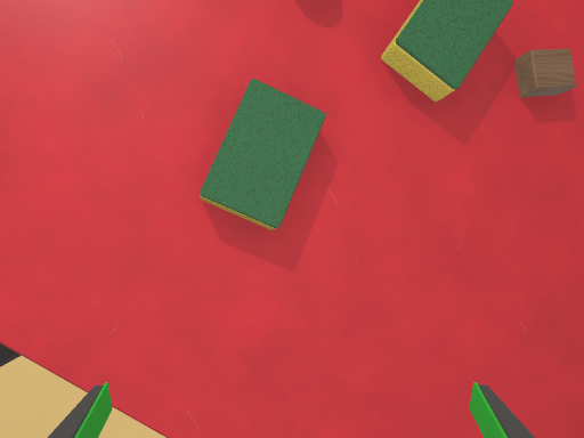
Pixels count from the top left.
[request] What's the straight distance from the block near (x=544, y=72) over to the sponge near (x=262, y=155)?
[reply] 29.8 cm.
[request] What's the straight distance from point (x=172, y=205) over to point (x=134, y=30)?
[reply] 15.9 cm.
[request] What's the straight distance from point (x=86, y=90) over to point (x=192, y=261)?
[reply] 17.1 cm.
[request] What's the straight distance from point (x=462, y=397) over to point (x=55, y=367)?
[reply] 36.2 cm.
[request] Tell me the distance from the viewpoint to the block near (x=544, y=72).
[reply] 44.2 cm.
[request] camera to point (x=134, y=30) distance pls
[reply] 39.2 cm.
